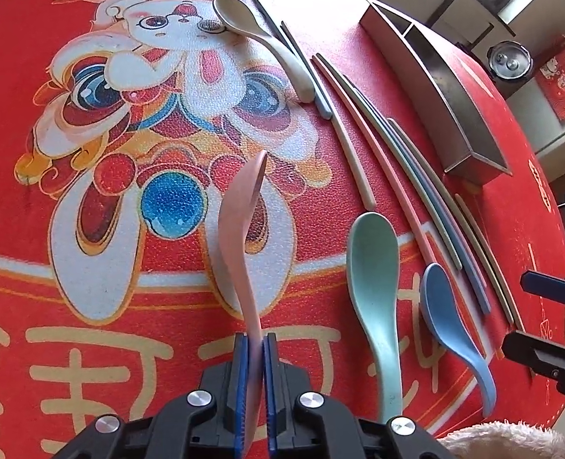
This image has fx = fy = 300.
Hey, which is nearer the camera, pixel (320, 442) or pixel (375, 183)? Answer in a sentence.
The nearer one is pixel (320, 442).
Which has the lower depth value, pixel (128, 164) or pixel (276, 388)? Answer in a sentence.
Pixel (276, 388) is the nearer one.
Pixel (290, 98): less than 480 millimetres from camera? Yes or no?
yes
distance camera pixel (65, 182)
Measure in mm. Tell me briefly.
About 129 millimetres from the camera.
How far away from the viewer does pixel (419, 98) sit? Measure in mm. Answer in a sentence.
It's 273 millimetres away.
